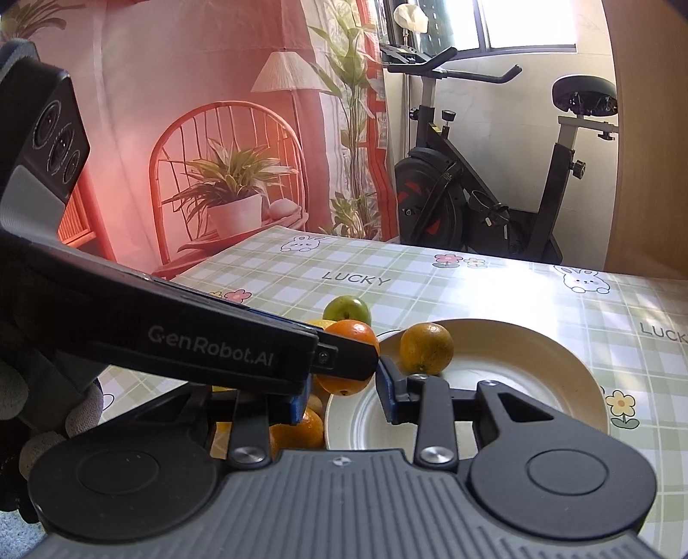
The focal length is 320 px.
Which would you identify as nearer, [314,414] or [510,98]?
[314,414]

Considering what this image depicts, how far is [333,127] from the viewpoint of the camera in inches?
34.05

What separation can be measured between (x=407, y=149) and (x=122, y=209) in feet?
3.611

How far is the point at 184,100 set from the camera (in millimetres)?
566

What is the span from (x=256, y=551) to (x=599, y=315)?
1.213ft

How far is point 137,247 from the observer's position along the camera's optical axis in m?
0.598

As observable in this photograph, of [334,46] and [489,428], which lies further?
[334,46]

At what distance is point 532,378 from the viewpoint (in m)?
0.210

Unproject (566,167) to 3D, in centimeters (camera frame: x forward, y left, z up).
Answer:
(68.7, -63.0, 32.3)

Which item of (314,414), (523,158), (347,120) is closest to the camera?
(314,414)

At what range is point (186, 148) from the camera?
0.606 m

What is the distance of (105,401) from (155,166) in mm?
521

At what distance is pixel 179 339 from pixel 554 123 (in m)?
1.282

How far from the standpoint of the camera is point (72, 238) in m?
0.484

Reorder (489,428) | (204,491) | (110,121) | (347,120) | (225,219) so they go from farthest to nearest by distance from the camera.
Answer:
(347,120)
(225,219)
(110,121)
(489,428)
(204,491)

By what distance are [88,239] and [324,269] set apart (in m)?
0.510

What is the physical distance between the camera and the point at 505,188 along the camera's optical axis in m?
1.152

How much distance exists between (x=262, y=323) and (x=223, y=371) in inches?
0.57

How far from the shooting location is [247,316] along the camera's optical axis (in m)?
0.073

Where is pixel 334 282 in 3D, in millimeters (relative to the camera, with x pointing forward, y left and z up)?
(403, 7, 1)

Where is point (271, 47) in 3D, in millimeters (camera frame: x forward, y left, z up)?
(648, 176, 605)

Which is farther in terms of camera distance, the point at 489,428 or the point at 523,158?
the point at 523,158

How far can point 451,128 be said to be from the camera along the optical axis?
4.007 feet
